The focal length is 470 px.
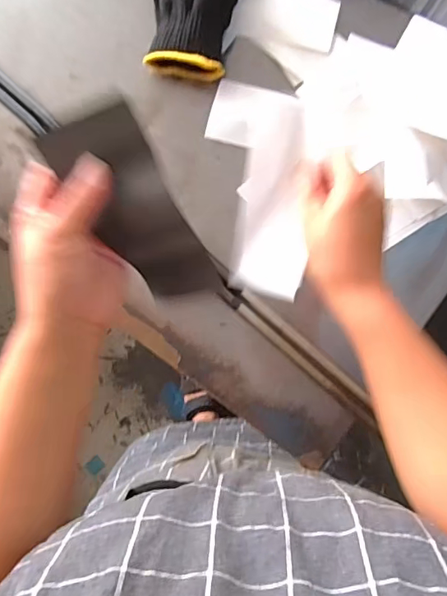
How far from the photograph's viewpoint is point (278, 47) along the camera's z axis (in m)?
0.510

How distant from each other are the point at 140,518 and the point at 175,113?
1.348 feet

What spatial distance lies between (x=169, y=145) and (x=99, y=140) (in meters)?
0.212

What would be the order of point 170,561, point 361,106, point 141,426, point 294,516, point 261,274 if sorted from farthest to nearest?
point 141,426 → point 361,106 → point 261,274 → point 294,516 → point 170,561

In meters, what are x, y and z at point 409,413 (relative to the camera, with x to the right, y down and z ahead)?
(0.132, 0.082, 0.325)

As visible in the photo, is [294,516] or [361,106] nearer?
[294,516]

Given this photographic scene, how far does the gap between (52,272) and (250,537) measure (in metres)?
0.193

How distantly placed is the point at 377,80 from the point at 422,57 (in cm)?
5.9

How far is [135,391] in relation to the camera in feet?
4.223

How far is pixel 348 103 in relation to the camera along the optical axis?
1.560 ft

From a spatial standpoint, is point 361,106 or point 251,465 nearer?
point 251,465

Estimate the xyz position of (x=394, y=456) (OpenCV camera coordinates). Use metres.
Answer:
(0.126, 0.116, 0.337)

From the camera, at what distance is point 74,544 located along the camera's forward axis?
0.787 feet

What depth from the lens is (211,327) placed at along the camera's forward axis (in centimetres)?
50.3

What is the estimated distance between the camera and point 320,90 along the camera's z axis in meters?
0.498

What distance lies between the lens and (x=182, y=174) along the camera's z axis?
51.1cm

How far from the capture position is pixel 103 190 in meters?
0.321

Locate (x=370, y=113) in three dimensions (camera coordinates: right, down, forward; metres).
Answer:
(0.152, -0.191, 0.480)

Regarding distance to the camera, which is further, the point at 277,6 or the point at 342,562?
the point at 277,6

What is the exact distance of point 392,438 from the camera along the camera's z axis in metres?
0.338

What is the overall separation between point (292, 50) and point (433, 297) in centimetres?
30.6

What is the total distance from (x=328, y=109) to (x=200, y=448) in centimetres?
37.6

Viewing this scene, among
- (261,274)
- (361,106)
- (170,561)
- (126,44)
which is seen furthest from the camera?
(126,44)
